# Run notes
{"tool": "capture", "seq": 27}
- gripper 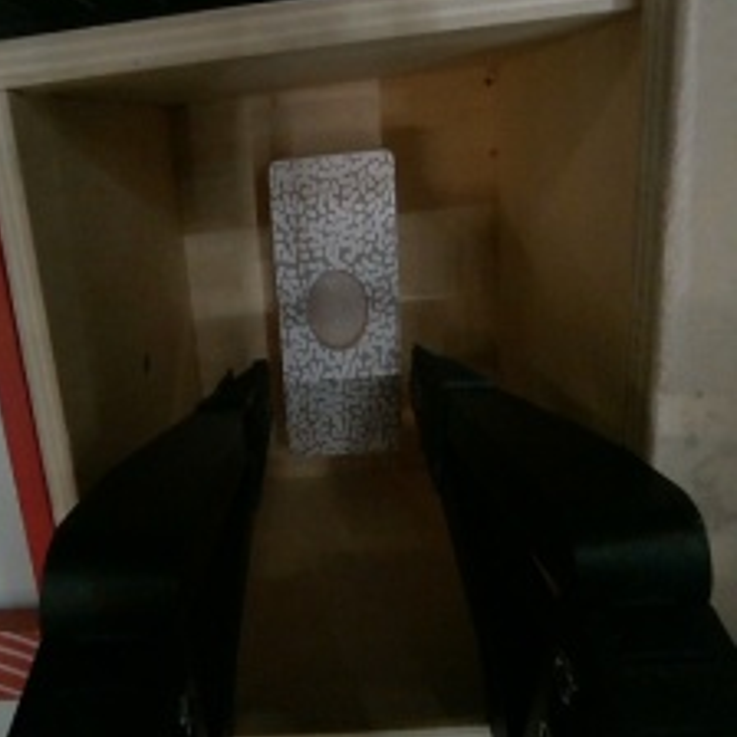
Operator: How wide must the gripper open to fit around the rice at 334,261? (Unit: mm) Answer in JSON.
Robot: {"value_mm": 34}
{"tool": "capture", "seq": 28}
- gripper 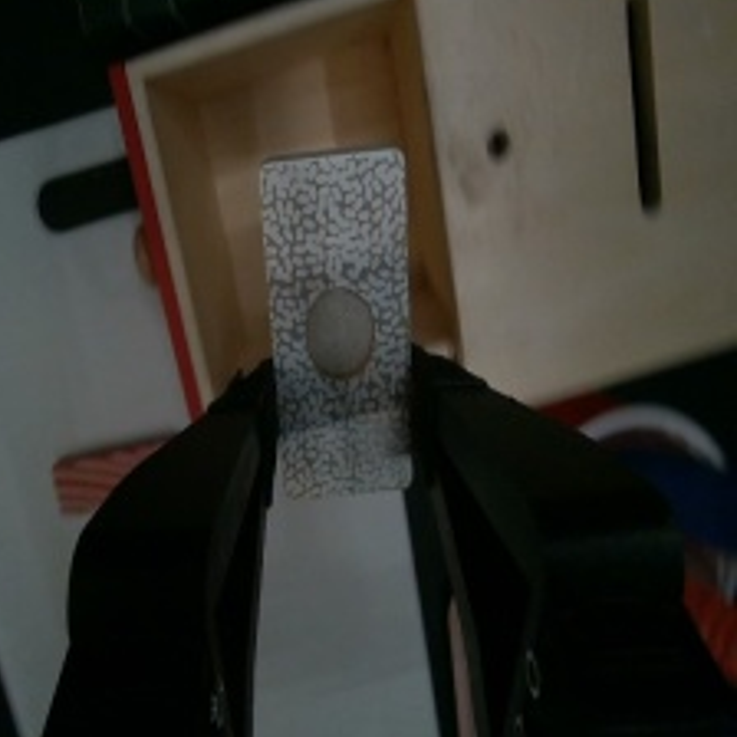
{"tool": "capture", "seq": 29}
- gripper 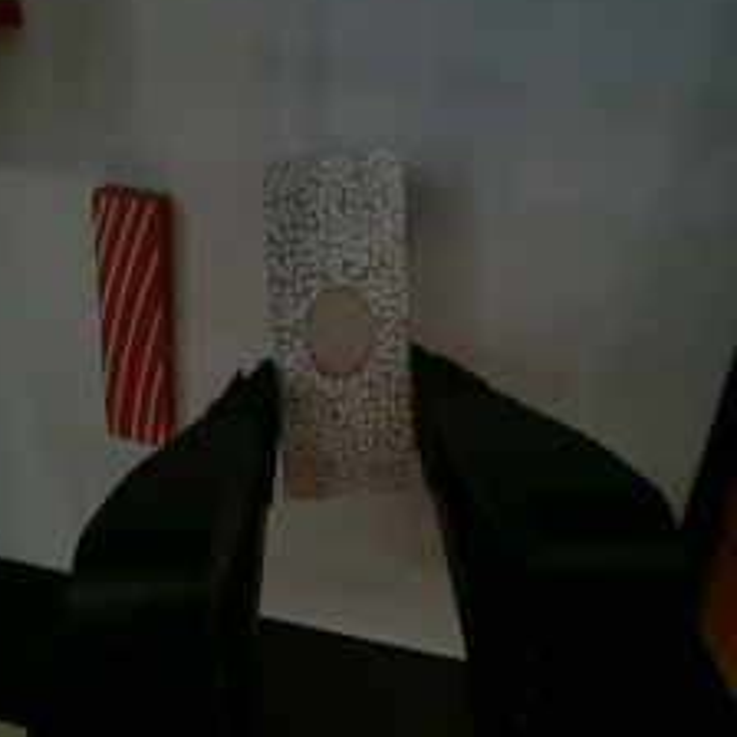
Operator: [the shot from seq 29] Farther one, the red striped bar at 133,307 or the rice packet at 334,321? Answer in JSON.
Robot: {"value": "red striped bar"}
